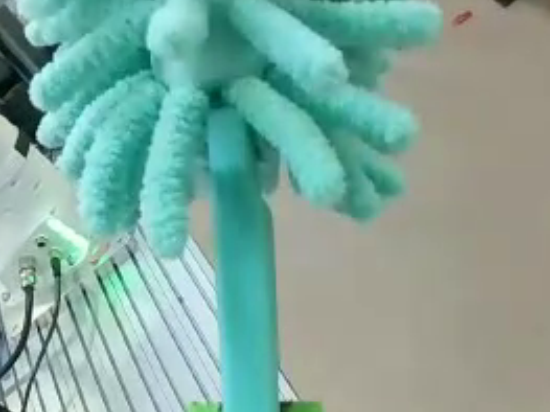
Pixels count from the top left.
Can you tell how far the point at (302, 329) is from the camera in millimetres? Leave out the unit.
653
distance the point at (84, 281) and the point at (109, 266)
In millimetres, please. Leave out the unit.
47
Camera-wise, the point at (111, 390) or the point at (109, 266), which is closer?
point at (111, 390)
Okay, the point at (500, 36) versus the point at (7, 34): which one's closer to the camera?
point at (500, 36)
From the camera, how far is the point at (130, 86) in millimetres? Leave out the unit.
121
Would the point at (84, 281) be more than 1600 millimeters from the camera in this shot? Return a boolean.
false
